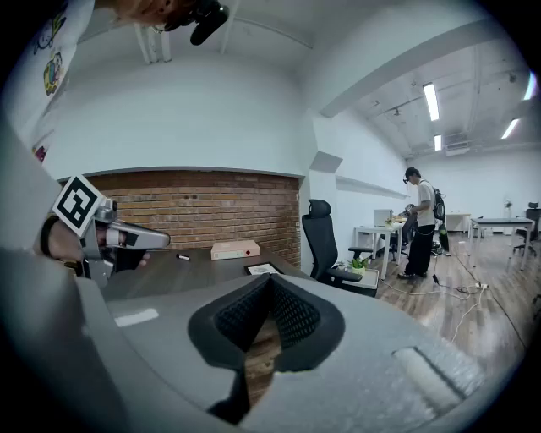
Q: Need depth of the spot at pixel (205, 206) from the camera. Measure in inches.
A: about 40.5 in
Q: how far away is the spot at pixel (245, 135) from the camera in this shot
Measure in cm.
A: about 103.3 cm
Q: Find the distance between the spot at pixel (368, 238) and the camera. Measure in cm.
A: about 194.2 cm
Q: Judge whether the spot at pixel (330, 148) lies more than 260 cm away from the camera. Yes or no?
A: no
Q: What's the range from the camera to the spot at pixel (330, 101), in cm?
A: about 96.9 cm
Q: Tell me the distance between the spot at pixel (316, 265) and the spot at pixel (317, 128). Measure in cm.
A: about 126.8 cm
